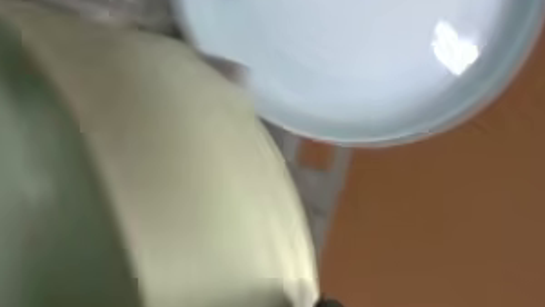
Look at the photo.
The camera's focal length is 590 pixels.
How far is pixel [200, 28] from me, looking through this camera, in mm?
300 mm
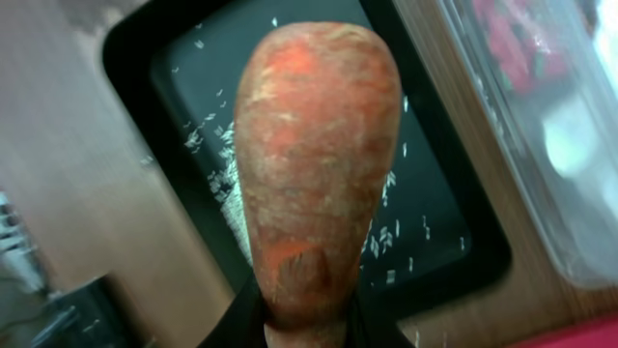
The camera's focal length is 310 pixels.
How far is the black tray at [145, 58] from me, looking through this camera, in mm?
245 mm
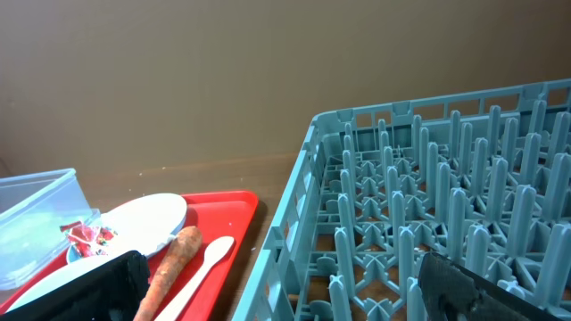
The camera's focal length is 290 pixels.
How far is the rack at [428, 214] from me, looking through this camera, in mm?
352 mm
